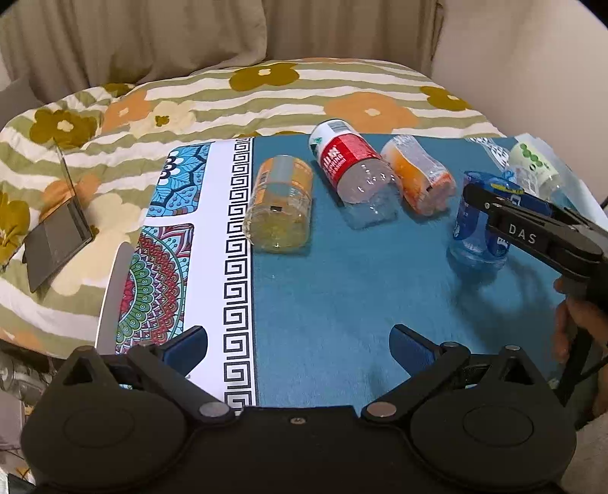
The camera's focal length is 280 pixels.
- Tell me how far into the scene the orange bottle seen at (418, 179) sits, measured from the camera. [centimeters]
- Approximately 26.0 centimeters.
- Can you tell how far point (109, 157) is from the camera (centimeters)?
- Approximately 68.0 centimeters.
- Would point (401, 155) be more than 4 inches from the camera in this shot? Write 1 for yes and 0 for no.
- 1
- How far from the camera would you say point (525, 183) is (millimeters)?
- Approximately 252 millimeters.
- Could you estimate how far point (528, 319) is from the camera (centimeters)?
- Approximately 22.3 centimeters.
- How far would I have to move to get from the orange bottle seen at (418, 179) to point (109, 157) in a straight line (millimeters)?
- Approximately 847 millimeters.
